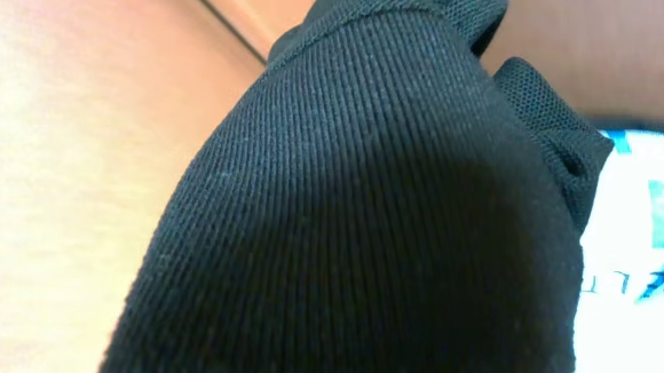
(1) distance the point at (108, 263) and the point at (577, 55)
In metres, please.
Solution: 0.393
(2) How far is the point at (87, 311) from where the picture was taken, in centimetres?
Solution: 33.3
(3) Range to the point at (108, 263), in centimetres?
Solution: 34.0
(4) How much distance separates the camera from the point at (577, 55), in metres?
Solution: 0.199
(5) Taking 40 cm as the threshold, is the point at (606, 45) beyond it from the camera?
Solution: No
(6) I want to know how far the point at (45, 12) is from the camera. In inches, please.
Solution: 10.9
